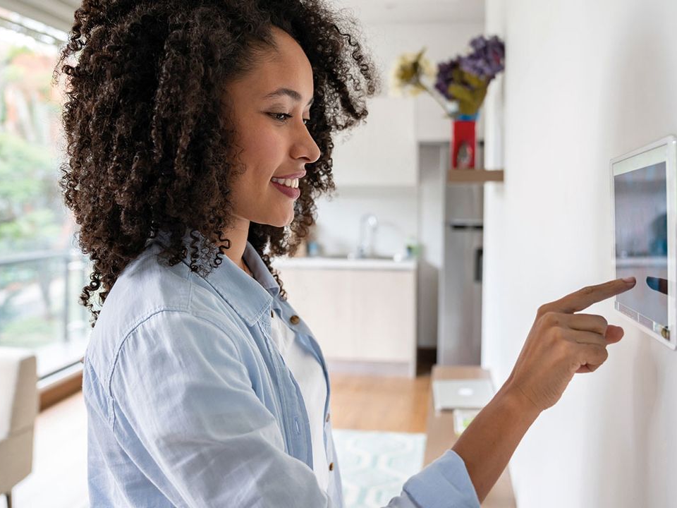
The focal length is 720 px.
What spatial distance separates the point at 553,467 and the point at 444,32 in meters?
5.15

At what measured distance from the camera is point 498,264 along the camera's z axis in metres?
2.92

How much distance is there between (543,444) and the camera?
1.52 meters

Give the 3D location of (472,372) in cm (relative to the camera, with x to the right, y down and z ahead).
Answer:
(58, 51, 311)

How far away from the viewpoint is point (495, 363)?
2.95 meters

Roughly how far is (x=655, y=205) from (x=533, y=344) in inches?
8.8

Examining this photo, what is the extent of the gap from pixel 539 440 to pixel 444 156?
4.32 meters

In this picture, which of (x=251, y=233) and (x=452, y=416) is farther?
(x=452, y=416)

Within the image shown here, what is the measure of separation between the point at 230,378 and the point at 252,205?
0.30 metres

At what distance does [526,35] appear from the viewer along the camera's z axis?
75.5 inches

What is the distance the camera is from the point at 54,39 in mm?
4579

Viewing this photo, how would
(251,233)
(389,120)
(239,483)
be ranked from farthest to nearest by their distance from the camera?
(389,120) → (251,233) → (239,483)

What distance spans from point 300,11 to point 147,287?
1.76 feet

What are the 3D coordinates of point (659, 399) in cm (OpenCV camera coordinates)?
(32, 15, 72)

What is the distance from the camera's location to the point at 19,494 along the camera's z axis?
3169mm

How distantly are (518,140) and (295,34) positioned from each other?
1123mm

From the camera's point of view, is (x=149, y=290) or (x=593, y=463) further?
(x=593, y=463)

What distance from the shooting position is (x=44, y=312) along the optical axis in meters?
4.81

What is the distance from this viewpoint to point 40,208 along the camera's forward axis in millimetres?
4803

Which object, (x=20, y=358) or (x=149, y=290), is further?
(x=20, y=358)

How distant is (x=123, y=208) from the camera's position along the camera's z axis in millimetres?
890

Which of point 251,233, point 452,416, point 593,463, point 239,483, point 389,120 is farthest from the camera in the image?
point 389,120

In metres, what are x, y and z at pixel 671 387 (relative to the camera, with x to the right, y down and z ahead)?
(0.32, 0.13, 0.68)
